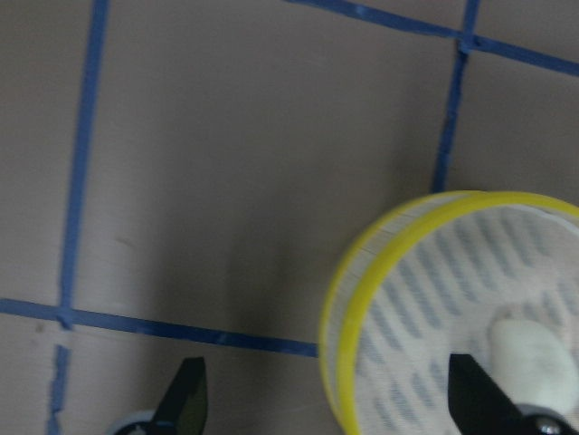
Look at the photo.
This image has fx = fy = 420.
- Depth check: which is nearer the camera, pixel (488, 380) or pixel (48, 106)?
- Pixel (488, 380)
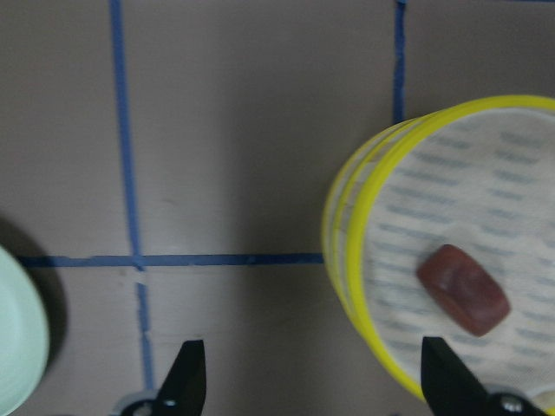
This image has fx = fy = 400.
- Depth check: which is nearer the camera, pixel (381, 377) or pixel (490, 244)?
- Pixel (490, 244)
